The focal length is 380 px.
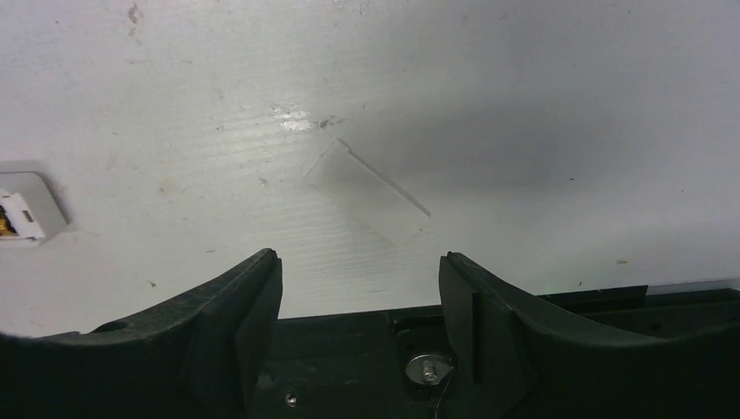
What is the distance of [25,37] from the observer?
163mm

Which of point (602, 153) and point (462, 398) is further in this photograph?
point (462, 398)

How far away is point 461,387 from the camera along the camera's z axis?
0.26m

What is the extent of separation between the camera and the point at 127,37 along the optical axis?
0.526 ft

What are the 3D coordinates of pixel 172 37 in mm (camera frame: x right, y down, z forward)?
(-83, -73, 159)

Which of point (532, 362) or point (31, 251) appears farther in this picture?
point (31, 251)

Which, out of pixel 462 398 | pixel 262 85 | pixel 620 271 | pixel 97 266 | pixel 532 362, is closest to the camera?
pixel 532 362

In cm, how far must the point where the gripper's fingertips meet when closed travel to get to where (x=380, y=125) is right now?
6.2

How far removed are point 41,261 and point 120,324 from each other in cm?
21.0

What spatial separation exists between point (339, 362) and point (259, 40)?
200 mm

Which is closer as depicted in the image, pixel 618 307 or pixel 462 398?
pixel 618 307

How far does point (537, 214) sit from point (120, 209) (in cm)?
22.0

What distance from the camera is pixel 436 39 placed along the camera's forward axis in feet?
0.50

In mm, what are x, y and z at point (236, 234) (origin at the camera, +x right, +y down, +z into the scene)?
(-72, 14, 207)

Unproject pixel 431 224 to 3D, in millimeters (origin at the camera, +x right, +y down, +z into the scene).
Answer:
(33, 8, 197)

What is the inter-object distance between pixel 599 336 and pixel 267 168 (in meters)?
0.16

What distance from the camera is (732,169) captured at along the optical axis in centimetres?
17.2

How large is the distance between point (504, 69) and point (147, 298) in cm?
24.0

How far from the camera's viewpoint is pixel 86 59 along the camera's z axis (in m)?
0.17

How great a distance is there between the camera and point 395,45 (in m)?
0.16

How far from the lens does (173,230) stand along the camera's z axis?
20.9cm

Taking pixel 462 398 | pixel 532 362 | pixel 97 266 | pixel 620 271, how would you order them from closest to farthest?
pixel 532 362
pixel 620 271
pixel 97 266
pixel 462 398

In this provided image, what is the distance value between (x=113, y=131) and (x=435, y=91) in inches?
6.07

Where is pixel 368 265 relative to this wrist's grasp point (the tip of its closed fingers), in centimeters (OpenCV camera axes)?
(0.4, 1.4, 6.3)

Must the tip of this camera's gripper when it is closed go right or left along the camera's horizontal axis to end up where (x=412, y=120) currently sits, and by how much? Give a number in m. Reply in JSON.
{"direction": "right", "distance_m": 0.023}

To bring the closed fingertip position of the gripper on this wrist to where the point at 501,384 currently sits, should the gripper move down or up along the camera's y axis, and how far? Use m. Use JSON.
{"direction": "down", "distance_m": 0.021}

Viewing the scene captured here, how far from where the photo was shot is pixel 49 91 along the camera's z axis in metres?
0.17
